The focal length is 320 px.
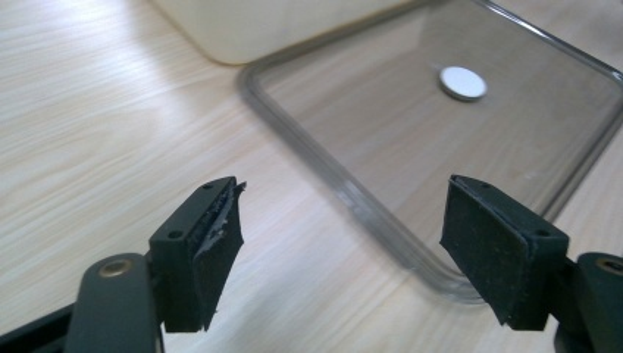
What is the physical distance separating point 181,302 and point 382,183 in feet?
0.464

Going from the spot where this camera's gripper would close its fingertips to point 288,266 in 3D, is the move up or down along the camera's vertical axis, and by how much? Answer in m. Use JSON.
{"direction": "down", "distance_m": 0.037}

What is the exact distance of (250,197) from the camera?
0.565 feet

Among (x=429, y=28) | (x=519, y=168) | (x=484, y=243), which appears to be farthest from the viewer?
(x=429, y=28)

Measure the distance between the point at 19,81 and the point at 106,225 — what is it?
0.123 m

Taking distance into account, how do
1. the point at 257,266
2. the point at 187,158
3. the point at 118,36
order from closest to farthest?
1. the point at 257,266
2. the point at 187,158
3. the point at 118,36

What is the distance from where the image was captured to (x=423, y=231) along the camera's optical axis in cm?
17.4

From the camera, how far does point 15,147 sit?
17.0cm

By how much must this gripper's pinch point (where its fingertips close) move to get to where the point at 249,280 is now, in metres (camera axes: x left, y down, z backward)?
(0.039, 0.042, -0.035)

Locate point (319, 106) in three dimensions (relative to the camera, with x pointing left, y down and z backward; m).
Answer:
(-0.007, -0.047, -0.217)

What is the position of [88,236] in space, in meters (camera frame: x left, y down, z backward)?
(0.105, 0.028, -0.149)

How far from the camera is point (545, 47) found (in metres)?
0.304

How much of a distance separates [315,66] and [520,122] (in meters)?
0.160

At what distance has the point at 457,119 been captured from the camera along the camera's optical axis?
0.229m

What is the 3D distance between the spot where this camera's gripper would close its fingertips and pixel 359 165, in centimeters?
8.5

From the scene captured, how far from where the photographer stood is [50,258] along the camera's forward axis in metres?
0.142

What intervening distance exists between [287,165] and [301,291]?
0.072 m

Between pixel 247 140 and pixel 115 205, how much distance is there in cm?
7.8

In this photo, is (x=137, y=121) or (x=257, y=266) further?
(x=137, y=121)

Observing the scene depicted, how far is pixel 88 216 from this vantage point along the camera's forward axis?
15.5cm

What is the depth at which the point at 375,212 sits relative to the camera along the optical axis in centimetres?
17.7

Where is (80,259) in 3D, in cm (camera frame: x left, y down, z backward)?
(10.4, 3.8, -14.3)

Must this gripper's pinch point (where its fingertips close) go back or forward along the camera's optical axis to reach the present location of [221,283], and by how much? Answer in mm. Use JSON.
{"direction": "back", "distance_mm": 30}

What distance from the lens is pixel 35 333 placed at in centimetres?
5.6

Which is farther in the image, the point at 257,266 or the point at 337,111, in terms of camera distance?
the point at 337,111

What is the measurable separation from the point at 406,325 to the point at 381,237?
4.4cm

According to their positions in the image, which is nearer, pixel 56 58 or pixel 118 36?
pixel 56 58
